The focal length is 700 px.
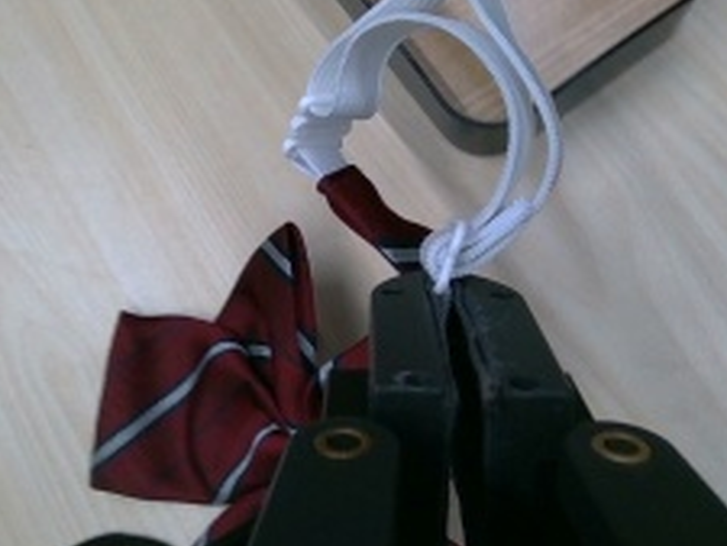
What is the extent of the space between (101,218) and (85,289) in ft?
0.086

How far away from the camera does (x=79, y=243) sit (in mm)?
253

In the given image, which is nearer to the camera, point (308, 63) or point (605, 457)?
point (605, 457)

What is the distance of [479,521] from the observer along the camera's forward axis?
77mm

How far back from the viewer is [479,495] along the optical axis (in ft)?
0.253

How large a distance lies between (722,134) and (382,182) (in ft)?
0.378

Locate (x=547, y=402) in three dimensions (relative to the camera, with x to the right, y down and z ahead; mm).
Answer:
(19, 14, 74)

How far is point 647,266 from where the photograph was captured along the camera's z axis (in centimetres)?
23.0

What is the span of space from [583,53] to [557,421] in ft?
0.630

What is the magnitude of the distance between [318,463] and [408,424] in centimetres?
1.3

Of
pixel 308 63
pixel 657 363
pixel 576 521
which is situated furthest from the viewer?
pixel 308 63

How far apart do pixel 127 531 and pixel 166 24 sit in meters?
0.182

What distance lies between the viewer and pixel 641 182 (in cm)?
23.5

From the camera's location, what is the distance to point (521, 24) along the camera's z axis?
239 millimetres

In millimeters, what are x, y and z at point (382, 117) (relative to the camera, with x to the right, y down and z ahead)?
(7, -55, 249)

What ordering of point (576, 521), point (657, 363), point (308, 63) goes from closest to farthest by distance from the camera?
point (576, 521) → point (657, 363) → point (308, 63)

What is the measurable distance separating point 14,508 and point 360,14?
20.8 centimetres

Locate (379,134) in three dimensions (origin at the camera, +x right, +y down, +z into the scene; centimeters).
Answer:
(0.6, -4.9, 24.8)

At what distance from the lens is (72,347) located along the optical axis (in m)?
0.247

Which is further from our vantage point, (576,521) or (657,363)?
(657,363)

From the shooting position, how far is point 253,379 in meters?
0.230

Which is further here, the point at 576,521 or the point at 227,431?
the point at 227,431

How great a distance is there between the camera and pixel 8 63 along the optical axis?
269mm
